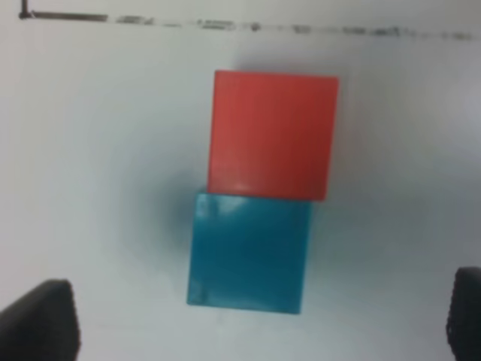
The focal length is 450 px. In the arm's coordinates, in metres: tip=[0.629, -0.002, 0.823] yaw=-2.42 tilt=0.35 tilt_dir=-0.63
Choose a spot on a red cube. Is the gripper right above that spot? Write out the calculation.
Red cube: at (270, 134)
Spot straight below the gripper: (263, 243)
Gap right in the picture: about 0.003 m
Gap up in the picture: about 0.046 m
Picture right, in the arm's axes = (cos(yaw), sin(yaw)) = (cos(-2.42), sin(-2.42)) = (-0.751, -0.661)
Picture up, in the arm's axes = (-sin(yaw), cos(yaw)) = (0.661, -0.751)
Move = gap right * picture right + gap up * picture up = 0.003 * (-0.751, -0.661) + 0.046 * (0.661, -0.751) = (0.028, -0.037) m
Target = tip + move = (0.629, -0.002) + (0.028, -0.037) = (0.657, -0.039) m
Distance to move = sqrt(0.028^2 + (-0.037)^2) = 0.046 m
Lined up (within 0.02 m)? 0.046 >= 0.02, so no
